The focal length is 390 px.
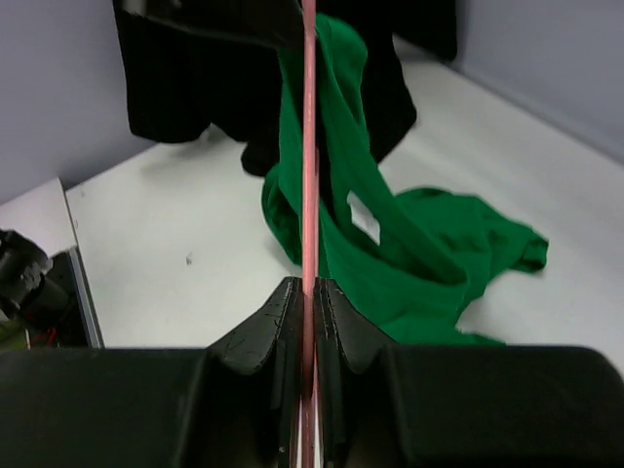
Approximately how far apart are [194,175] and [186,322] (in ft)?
0.87

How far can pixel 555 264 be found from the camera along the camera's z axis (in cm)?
44.5

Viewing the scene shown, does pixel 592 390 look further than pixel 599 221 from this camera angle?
No

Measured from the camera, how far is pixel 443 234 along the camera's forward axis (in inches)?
17.95

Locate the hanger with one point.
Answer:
[309, 147]

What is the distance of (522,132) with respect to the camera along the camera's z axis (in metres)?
0.58

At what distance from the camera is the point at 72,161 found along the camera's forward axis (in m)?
0.69

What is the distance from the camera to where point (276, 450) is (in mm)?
74

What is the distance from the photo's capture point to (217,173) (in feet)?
2.09

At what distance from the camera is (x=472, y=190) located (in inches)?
20.80

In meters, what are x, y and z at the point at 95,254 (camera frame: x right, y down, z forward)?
(-0.322, 0.034, 0.575)

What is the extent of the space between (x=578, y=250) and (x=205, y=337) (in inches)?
18.06

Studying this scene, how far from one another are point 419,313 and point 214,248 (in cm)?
30.0

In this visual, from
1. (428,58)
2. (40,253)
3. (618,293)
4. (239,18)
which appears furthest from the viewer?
(428,58)

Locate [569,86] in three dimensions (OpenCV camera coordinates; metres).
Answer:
(0.384, -0.215, 0.558)

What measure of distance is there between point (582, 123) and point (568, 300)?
30.7 centimetres

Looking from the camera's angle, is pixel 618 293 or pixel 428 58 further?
pixel 428 58

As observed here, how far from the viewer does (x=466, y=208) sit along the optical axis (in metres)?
0.47
